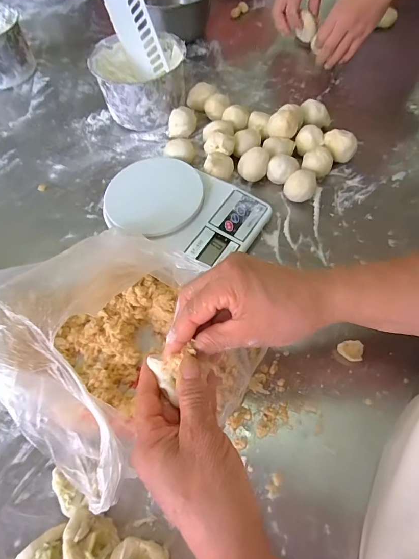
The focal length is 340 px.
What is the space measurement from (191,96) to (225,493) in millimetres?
579

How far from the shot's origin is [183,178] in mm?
475

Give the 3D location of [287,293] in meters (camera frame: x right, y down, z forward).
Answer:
(0.059, 0.010, 0.259)

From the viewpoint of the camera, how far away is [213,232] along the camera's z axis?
1.476ft

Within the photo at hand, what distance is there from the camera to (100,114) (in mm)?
612

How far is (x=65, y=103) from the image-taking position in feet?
2.100

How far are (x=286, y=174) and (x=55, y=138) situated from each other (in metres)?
0.404

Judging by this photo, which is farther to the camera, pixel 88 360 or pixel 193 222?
pixel 193 222

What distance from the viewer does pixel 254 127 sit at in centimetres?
53.0

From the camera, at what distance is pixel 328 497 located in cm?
31.3

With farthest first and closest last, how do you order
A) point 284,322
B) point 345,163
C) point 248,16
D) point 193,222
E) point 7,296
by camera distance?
point 248,16 > point 345,163 > point 193,222 > point 7,296 > point 284,322

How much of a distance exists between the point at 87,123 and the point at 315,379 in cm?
56.0

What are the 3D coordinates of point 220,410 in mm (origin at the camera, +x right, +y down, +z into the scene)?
(11, 133, 349)

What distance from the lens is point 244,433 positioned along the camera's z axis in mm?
341

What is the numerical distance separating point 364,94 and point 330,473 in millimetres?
614

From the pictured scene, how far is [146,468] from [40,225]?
1.305 feet

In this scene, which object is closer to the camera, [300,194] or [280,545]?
[280,545]

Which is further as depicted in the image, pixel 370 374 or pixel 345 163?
pixel 345 163

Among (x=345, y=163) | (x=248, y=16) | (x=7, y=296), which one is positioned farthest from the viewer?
(x=248, y=16)

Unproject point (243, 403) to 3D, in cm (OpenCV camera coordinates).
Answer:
(3.5, 12.8, 35.4)

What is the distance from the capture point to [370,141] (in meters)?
0.537

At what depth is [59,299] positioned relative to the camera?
296mm

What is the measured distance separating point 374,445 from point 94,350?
1.001 feet
